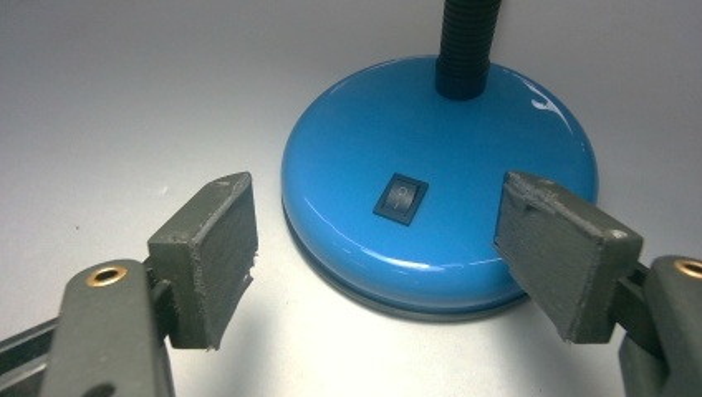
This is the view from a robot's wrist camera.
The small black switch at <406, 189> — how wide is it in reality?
1.4 cm
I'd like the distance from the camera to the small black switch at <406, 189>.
14.4 cm
